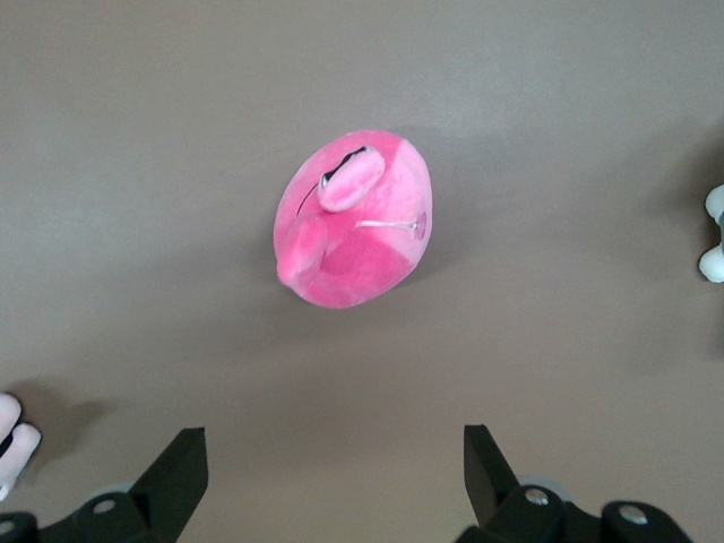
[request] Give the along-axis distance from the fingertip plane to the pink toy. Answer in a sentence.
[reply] In the gripper's forward direction, the gap from the tips to the pink toy measures 22.0 cm.
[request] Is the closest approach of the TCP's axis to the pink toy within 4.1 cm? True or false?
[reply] False.
